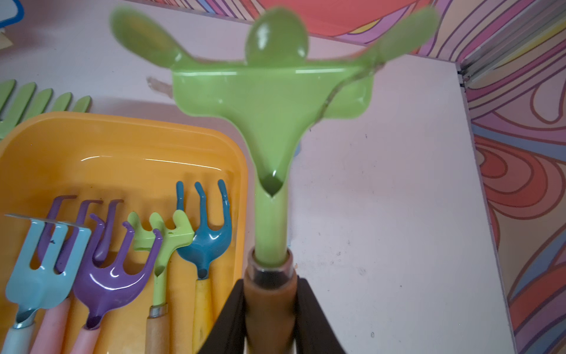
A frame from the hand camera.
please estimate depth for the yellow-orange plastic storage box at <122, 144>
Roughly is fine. 258 millimetres.
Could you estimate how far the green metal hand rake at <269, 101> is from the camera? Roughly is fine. 68 millimetres.
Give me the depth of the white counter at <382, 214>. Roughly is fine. 305 millimetres.
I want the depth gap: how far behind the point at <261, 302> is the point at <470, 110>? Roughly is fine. 345 millimetres.
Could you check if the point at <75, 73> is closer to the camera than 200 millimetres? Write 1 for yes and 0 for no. 0
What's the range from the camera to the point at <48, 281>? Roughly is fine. 205 millimetres.
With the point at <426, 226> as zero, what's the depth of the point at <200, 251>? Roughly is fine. -67 millimetres.
